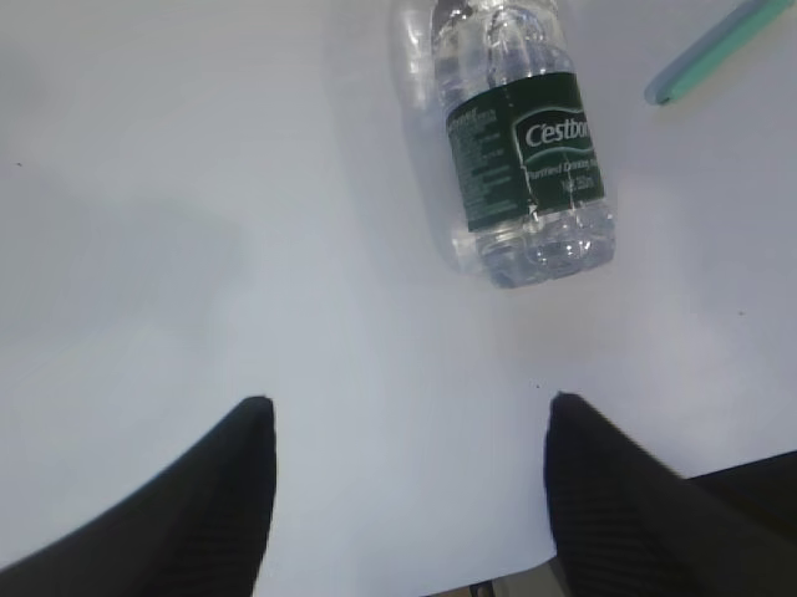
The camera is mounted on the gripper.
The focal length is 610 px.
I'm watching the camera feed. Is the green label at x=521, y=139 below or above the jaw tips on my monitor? Above
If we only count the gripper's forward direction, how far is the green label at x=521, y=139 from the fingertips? 150 mm
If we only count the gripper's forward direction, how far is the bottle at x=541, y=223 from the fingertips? 140 mm
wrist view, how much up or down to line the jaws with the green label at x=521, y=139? Up by 36 mm
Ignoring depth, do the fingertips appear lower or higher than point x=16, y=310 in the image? Lower
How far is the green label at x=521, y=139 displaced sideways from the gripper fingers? Right by 46 mm
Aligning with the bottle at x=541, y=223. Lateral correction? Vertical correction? Right by 55 mm, up by 4 mm
